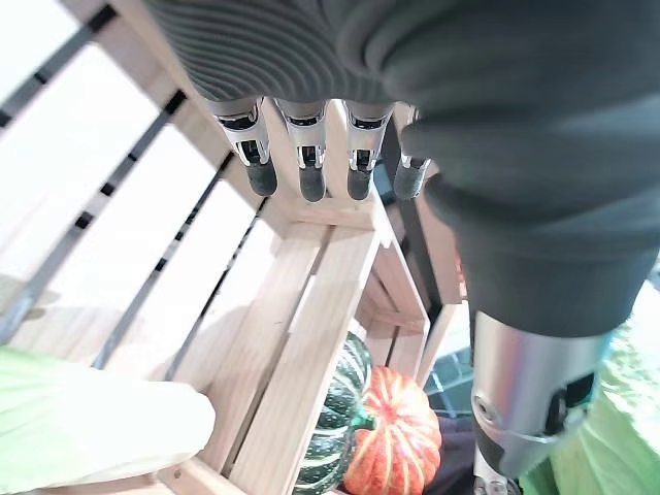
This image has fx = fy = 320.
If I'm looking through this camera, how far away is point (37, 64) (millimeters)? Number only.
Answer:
221
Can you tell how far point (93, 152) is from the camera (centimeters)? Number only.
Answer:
26.0
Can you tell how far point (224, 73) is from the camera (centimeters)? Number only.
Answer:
7.3
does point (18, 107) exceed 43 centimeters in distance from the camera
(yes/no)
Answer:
No
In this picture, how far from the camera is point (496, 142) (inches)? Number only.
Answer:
1.9
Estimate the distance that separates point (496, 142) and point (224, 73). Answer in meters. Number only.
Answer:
0.061
